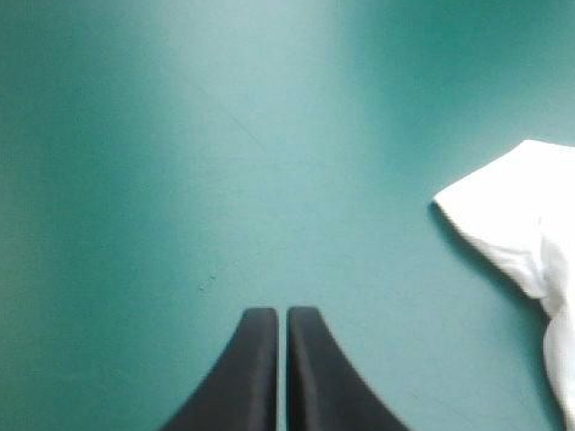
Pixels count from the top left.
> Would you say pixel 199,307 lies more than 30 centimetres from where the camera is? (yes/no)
Yes.
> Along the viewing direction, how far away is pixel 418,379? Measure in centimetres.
Around 45.1 centimetres.
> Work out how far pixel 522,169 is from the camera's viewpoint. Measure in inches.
Somewhere near 21.8 inches.
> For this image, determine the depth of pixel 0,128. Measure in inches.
It's roughly 21.6 inches from the lens.
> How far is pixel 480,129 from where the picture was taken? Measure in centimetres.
Pixel 480,129 sits about 58.4 centimetres away.
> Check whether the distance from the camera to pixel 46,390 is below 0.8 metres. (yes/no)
Yes.
